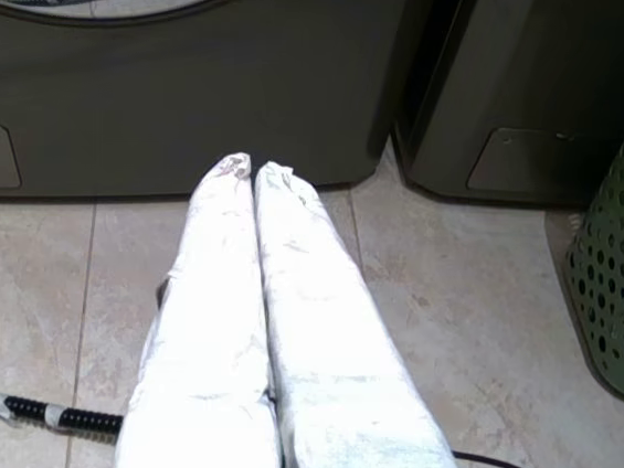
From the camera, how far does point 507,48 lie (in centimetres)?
77.9

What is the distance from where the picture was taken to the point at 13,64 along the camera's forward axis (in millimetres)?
696

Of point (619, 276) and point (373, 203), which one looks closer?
point (619, 276)

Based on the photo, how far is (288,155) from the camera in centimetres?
87.9

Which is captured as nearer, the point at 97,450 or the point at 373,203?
the point at 97,450

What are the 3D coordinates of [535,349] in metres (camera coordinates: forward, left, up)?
(0.870, -0.244, -0.129)

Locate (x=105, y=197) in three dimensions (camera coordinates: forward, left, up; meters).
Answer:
(0.899, 0.262, 0.048)

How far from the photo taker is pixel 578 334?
0.89 m

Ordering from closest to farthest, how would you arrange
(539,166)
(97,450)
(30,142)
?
(97,450), (30,142), (539,166)

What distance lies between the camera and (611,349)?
0.82 meters

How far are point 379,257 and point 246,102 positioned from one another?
0.26 meters

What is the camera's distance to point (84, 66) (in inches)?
27.99

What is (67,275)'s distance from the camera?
32.66 inches

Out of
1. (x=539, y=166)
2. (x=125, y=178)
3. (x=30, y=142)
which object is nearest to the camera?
(x=30, y=142)

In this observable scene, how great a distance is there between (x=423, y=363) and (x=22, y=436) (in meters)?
0.44

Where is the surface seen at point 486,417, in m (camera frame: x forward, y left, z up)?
(0.812, -0.179, -0.194)

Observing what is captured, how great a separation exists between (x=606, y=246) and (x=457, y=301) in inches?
6.64

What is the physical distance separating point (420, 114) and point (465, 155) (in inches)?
2.83

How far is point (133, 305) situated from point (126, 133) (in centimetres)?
19.7

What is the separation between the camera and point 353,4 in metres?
0.72

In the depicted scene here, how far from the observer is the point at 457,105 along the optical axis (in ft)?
2.79

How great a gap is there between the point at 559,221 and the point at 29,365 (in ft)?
2.22

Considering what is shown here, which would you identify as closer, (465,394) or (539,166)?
(465,394)
